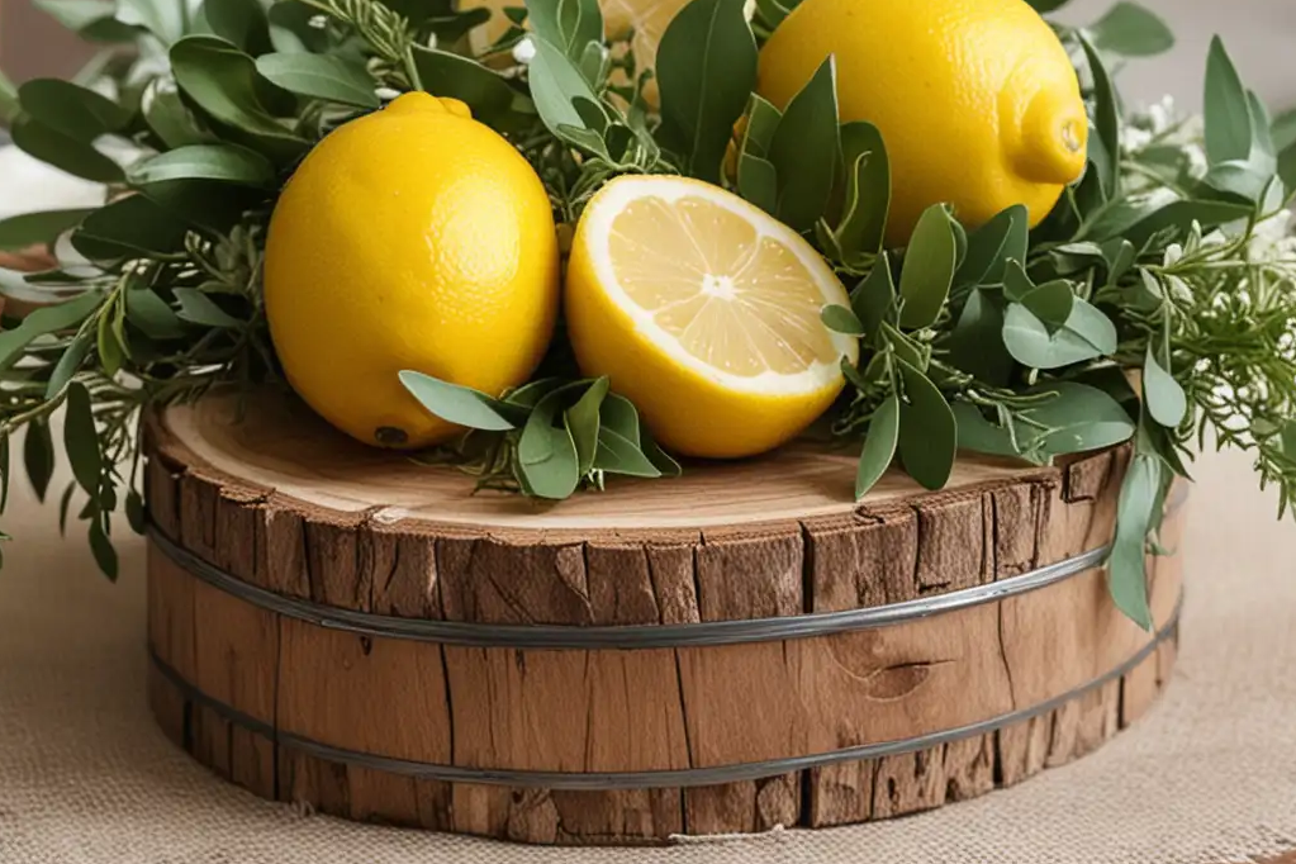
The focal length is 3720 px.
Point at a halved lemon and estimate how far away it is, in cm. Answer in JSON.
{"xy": [705, 316], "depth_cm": 77.3}
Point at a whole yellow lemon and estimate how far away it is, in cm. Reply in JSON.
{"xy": [411, 269], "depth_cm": 76.1}
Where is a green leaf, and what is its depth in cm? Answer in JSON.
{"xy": [705, 76], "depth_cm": 79.9}
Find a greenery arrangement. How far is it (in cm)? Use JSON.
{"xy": [921, 318], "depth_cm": 77.4}
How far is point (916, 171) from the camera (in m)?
0.795
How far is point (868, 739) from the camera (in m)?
0.776
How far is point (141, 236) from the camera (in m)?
0.830
